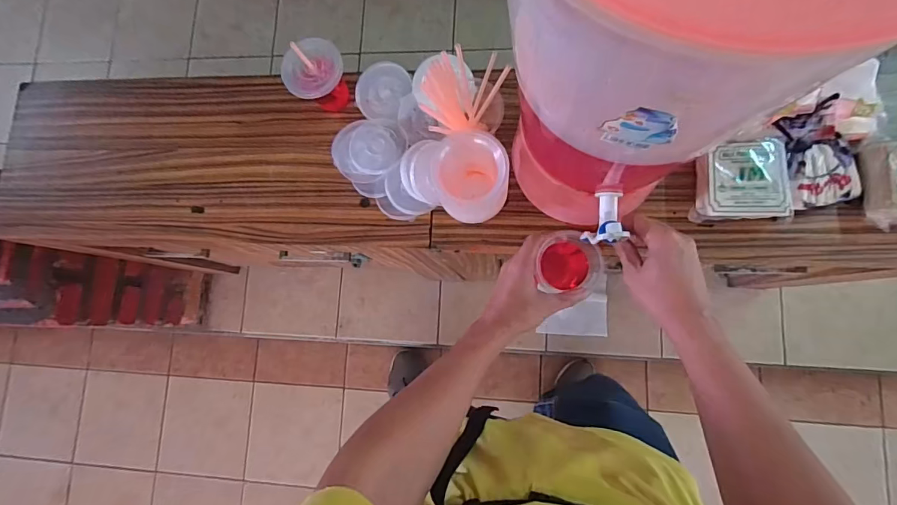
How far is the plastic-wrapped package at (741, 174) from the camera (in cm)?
61.2
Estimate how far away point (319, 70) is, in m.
0.658
